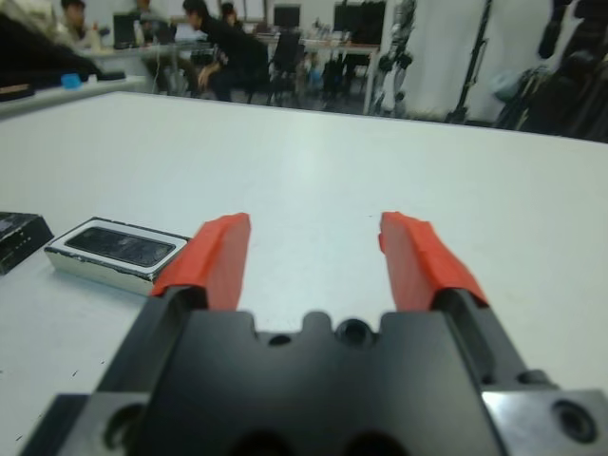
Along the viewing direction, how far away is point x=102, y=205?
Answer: 0.308 meters
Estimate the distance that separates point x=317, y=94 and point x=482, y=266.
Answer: 3.350 meters
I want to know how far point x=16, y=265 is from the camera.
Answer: 0.225 meters
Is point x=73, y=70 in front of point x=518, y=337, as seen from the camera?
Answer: no
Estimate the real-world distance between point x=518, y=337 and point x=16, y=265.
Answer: 0.376 meters
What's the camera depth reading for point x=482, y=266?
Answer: 0.232 meters
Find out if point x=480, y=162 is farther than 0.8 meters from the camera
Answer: no
